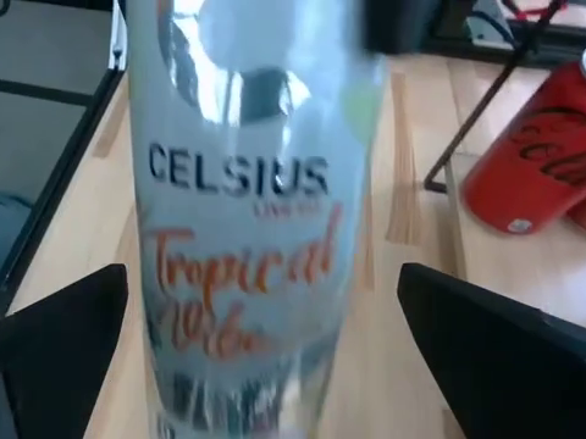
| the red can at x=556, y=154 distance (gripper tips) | 224 mm |
